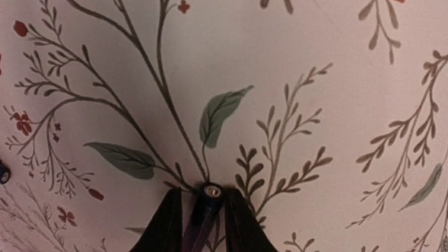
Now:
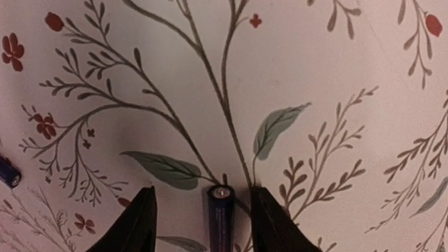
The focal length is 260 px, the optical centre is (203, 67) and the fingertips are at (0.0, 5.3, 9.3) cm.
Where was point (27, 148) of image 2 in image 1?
[11, 145]
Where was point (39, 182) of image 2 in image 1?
[25, 177]
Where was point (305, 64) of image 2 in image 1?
[240, 45]
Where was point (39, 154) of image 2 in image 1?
[21, 150]
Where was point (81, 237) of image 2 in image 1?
[67, 231]
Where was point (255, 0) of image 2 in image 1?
out of view
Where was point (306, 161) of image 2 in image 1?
[259, 149]
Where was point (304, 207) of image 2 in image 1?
[267, 199]
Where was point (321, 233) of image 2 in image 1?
[293, 228]
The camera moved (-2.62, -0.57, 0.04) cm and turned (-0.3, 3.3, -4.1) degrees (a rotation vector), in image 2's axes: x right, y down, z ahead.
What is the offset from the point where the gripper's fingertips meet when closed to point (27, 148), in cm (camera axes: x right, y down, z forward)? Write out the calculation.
Match in image 1: (11, 145)
Lens distortion: too large to triangulate
Estimated depth: about 10.4 cm
Right of the camera: about -8.7 cm
Down from the camera: about 4.0 cm
From the fingertips = (right, down, depth) - fingertips = (-8.7, 4.0, 10.4) - (0.0, 5.3, 9.3) = (-8.7, -1.3, 1.1) cm
Would the fingertips close on that exact spot? no
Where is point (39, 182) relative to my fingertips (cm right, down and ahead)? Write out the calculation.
Match in image 1: (25, 177)
Lens distortion: too large to triangulate
Estimated depth: about 10.8 cm
Right of the camera: about -8.5 cm
Down from the camera: about 6.0 cm
From the fingertips = (right, down, depth) - fingertips = (-8.5, 6.0, 10.8) - (0.0, 5.3, 9.3) = (-8.5, 0.7, 1.5) cm
Would the fingertips close on that exact spot? no
